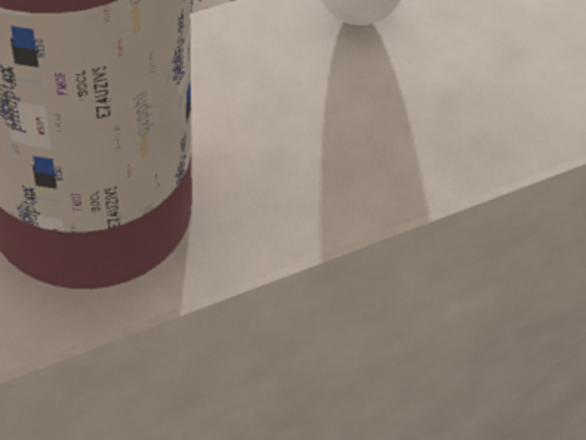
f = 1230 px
The distance from the camera to the spot at (52, 251) is 18.9 in.
The camera's distance to the spot at (178, 357) comes out to 20.5 in.
From the lens, the spot at (302, 182) is about 21.2 in away.
The camera is separated from the spot at (199, 150) by 21.5 in.
In this image, the depth of the spot at (225, 61) is roughly 22.9 in.
In this image, the depth of the spot at (67, 292) is roughly 19.6 in.
From the lens, the spot at (181, 177) is about 19.1 in away.
The distance separating the spot at (52, 251) and the spot at (178, 357) is roughly 3.0 in.
